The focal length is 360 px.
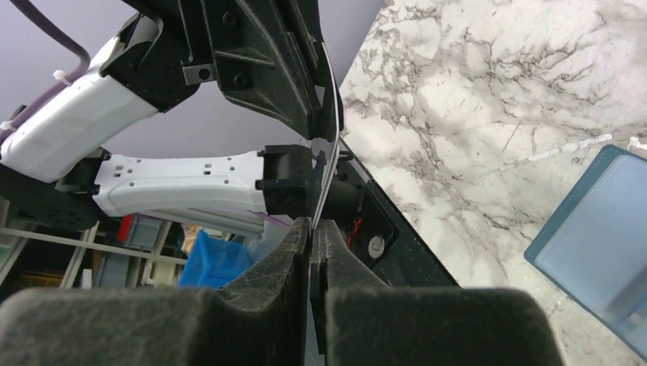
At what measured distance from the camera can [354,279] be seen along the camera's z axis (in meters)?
0.083

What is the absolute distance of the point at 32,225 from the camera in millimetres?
2190

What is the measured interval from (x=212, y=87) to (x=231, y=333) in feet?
2.202

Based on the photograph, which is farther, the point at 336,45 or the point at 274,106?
the point at 336,45

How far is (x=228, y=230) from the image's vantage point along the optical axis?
0.795 meters

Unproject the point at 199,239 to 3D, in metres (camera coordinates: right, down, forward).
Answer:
(-0.285, 0.131, 0.834)

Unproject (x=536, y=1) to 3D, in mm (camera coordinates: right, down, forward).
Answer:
(210, -179, 346)

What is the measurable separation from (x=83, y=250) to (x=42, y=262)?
247 millimetres

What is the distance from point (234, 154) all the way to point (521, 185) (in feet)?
1.829

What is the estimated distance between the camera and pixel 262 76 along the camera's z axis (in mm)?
172

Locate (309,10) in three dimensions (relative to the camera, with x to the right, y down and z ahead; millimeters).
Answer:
(-6, -74, 154)

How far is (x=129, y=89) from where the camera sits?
0.969ft

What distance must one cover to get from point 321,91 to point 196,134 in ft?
1.965

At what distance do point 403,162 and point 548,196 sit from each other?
0.193 m

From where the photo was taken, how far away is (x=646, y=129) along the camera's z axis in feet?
0.789

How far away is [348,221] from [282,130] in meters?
0.314

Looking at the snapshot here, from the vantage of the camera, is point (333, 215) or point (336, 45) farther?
point (336, 45)

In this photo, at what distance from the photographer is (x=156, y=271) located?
2529 millimetres

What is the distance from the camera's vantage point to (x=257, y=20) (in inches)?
5.84

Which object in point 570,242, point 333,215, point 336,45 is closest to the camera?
point 570,242

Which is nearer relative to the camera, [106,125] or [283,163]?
[106,125]

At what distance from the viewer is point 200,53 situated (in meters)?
0.199

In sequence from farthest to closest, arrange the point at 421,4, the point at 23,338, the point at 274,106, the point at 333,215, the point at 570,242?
the point at 421,4, the point at 333,215, the point at 570,242, the point at 274,106, the point at 23,338
